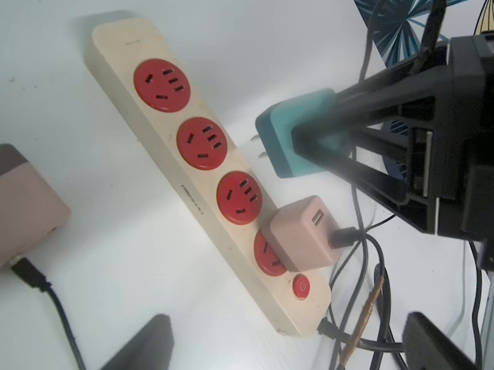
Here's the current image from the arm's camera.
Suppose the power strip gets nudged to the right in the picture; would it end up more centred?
yes
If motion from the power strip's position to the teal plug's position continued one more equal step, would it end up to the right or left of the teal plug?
right
